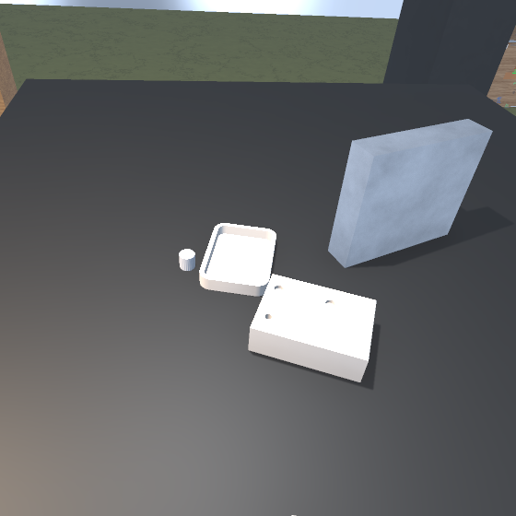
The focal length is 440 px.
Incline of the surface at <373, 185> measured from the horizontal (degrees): 90
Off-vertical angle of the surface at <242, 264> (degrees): 90
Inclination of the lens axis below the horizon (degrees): 40
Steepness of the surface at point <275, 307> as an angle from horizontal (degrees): 0
